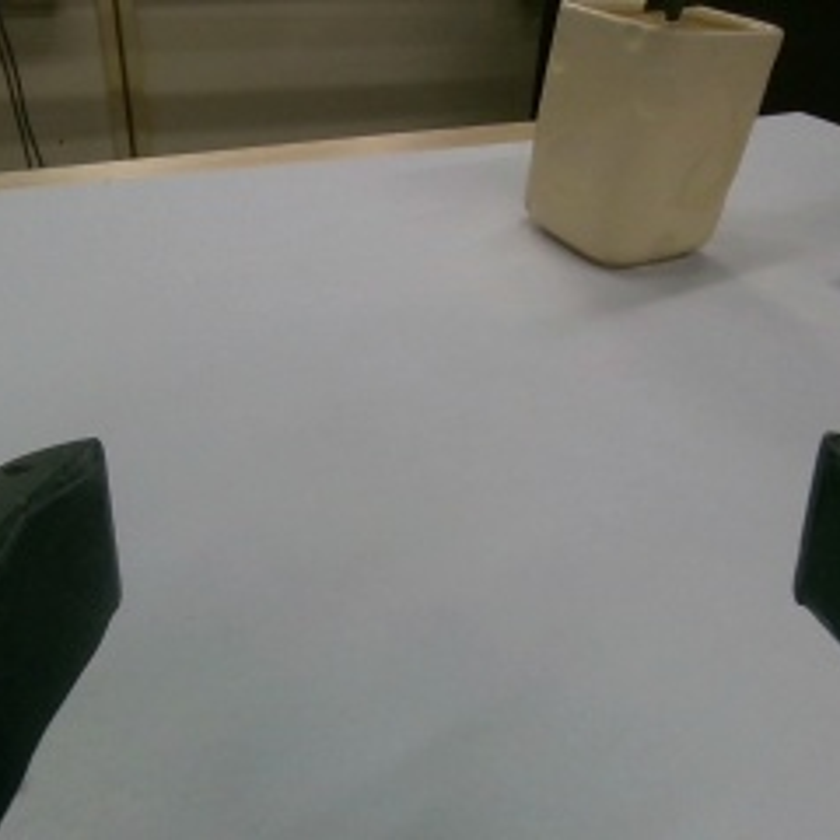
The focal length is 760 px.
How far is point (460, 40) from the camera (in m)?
1.707
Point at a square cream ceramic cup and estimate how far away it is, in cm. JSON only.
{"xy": [656, 82], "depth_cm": 31.8}
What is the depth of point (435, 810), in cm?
15.7
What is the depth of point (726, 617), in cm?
20.5
